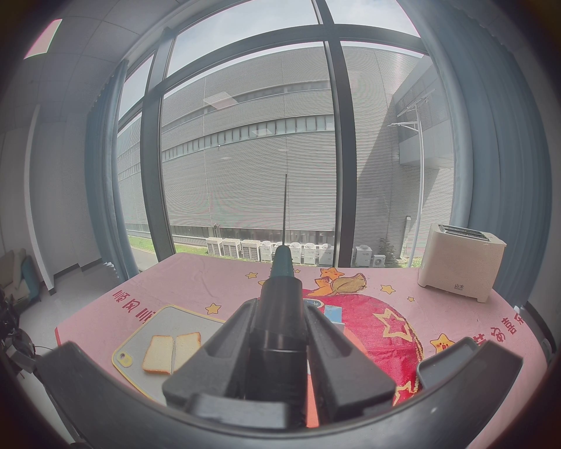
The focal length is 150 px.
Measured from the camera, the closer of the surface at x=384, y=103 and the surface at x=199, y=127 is the surface at x=384, y=103.
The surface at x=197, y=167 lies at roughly 1006 millimetres from the camera.
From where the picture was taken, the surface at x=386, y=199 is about 758 millimetres away.
